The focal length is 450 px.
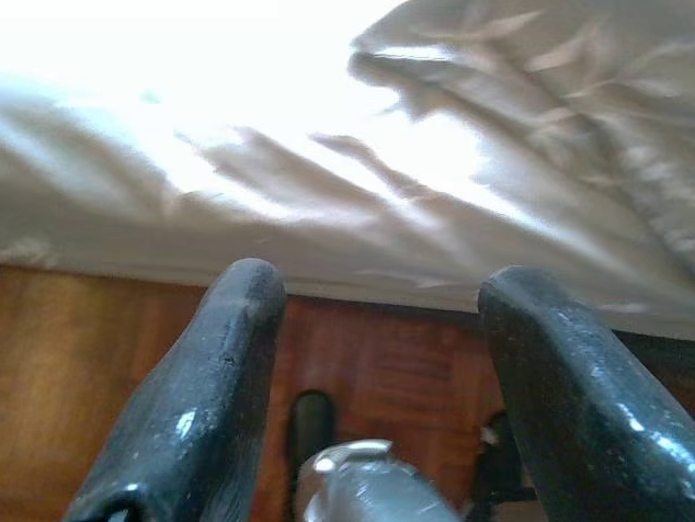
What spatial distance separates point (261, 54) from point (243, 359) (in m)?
0.232

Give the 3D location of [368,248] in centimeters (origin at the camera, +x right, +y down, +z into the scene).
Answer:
(1.3, -0.8, 28.2)

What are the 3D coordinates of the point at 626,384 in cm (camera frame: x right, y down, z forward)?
(3.8, 1.7, 6.0)

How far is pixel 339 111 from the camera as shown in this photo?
25.2 cm

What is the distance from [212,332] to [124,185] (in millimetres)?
239

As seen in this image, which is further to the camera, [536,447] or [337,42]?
[337,42]

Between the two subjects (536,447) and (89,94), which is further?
(89,94)

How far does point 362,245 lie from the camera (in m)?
0.280

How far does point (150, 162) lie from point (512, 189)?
0.702 ft

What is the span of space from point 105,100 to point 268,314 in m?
0.229

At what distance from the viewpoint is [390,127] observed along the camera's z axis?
10.02 inches

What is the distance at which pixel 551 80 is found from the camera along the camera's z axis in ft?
0.839

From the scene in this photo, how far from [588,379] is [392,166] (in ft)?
0.688

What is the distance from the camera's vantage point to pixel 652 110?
24.4cm

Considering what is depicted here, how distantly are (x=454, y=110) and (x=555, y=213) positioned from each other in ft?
0.285

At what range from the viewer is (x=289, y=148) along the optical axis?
0.256m

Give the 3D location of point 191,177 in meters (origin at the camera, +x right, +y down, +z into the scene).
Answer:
(-0.093, -0.050, 0.261)

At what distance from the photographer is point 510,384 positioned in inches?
3.45

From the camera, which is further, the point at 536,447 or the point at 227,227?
the point at 227,227

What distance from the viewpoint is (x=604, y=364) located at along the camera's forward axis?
0.206 ft

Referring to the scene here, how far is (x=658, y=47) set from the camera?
231 millimetres
